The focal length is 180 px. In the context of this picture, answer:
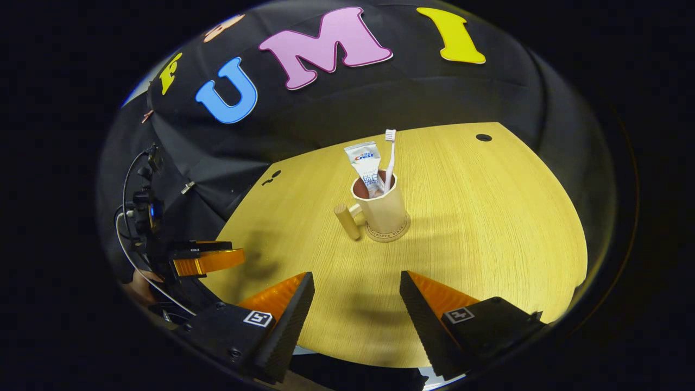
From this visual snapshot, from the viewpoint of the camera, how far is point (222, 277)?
38.8cm

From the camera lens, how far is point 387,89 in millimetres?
438

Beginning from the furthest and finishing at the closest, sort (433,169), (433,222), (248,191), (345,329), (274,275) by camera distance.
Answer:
(248,191) > (433,169) > (274,275) > (433,222) > (345,329)

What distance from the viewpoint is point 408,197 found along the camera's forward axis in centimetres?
35.1

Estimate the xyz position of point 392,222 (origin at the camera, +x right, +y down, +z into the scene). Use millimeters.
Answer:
(72, 41, 277)

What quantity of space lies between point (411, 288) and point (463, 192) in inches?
10.79

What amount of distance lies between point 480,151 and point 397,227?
1.120 ft

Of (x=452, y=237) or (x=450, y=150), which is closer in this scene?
(x=452, y=237)

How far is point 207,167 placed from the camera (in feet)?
2.291

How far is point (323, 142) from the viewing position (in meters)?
0.671

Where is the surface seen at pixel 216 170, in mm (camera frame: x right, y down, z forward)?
(-706, -183, 726)

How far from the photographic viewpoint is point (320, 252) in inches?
13.11

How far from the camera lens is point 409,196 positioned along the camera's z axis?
1.154 feet

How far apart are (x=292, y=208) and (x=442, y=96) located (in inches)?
24.93

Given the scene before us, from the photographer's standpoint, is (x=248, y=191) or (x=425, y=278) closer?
(x=425, y=278)

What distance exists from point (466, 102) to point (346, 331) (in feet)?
2.457

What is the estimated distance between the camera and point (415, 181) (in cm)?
37.6

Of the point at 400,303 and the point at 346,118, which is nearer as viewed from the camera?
the point at 400,303

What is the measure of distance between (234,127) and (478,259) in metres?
0.918

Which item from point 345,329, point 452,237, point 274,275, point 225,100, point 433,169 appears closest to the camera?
point 345,329

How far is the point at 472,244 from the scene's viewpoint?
0.705 feet

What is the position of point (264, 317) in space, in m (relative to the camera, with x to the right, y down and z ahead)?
(-0.045, 0.071, 0.065)

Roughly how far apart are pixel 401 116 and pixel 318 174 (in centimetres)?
37.0
